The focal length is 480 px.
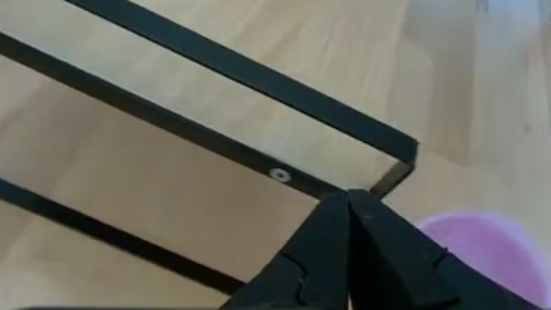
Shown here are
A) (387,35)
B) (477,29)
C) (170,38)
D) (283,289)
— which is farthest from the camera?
(477,29)

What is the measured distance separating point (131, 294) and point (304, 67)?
0.17 m

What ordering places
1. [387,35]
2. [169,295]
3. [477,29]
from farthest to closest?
[477,29] > [169,295] > [387,35]

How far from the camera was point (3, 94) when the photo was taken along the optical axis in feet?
1.03

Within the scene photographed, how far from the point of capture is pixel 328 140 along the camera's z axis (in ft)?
0.63

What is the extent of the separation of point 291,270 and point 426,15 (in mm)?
524

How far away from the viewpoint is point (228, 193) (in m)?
0.33

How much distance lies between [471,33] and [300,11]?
39.2 centimetres

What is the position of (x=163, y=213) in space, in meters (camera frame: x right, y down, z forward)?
(-0.071, 0.037, 0.309)

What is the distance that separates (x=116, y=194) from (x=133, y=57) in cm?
14.6

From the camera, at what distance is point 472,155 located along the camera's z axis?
0.44m

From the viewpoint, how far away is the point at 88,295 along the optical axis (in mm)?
271

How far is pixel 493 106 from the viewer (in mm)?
487

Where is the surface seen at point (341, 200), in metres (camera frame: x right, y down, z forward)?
(0.014, 0.009, 0.101)

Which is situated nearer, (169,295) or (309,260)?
(309,260)

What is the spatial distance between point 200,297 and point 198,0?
17.2 cm

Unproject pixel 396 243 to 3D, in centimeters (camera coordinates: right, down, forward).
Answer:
(2.0, 1.4, 7.8)

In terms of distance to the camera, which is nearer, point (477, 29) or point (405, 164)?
point (405, 164)

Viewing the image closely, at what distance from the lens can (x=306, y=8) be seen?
230 mm

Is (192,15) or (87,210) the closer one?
(192,15)

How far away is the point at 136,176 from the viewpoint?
31.5 cm

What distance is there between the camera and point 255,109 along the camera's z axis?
0.19m
